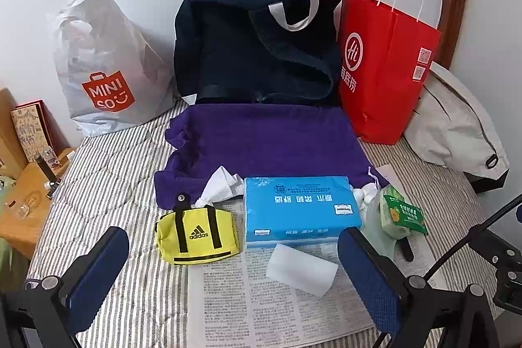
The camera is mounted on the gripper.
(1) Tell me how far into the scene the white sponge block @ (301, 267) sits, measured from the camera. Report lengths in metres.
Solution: 0.258 m
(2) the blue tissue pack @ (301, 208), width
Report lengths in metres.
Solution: 0.092 m
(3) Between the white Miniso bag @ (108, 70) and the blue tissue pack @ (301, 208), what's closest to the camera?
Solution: the blue tissue pack
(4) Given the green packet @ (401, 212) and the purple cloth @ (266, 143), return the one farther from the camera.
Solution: the purple cloth
